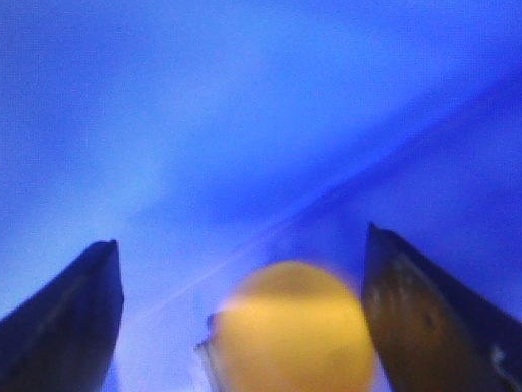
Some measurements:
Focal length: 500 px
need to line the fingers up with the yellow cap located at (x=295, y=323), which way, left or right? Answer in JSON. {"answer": "right"}
